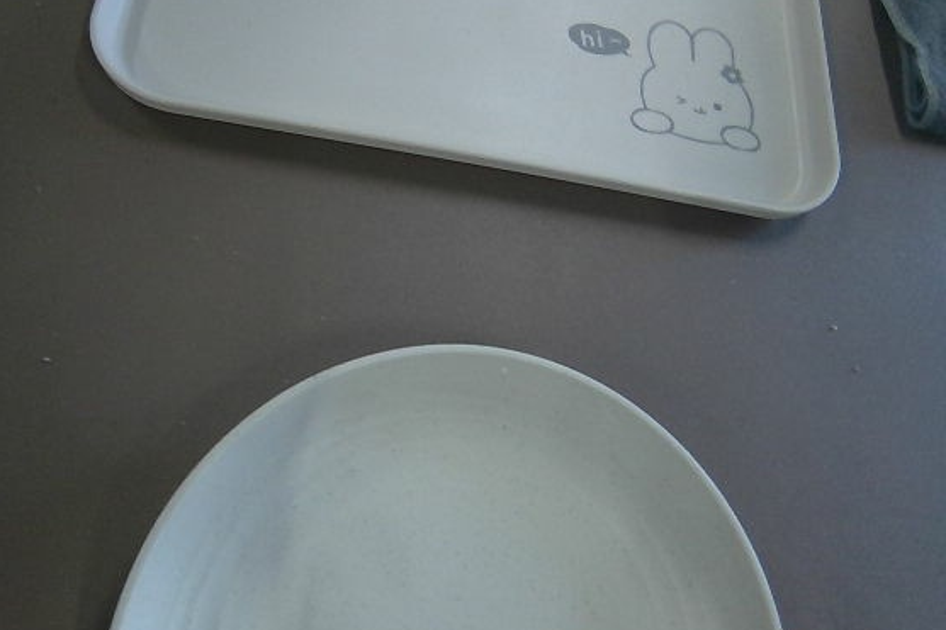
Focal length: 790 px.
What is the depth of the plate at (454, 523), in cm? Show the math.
Real span ≈ 18.0 cm
Opposite edges: (153, 527), (741, 527)
Span in the image = 741 - 153 = 588 px
Distance from the camera = focal length × real span / span in the image = 790 × 18.0 / 588 = 24.2 cm
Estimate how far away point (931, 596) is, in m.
0.288
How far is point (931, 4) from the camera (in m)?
0.384
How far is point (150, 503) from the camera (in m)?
0.248
